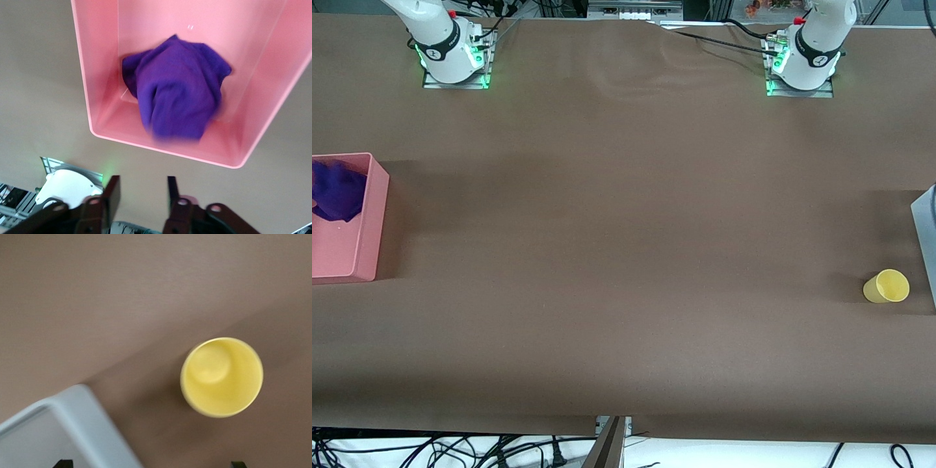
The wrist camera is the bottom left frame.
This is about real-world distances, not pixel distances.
### Between pixel (177, 432) and pixel (138, 309), what's the distance?
The distance separating pixel (177, 432) and pixel (138, 309) is roughly 168 mm.

### How far away does the cup near (222, 377) sit from the point where this was shot?
From where the picture was taken, the cup near (222, 377) is about 332 mm away.

### Compute the norm of the vector from the cup near (222, 377) to pixel (40, 261).
The actual distance between the cup near (222, 377) and pixel (40, 261) is close to 261 mm.

### Find the distance between pixel (29, 373) and the camera.
Seen from the camera, pixel (29, 373) lies at a depth of 349 mm.

### distance pixel (303, 356) and pixel (3, 262)
The distance of pixel (303, 356) from pixel (3, 262) is about 387 mm.

### Pixel (138, 309) is how far from the camera?
In camera coordinates, pixel (138, 309) has a depth of 331 mm.

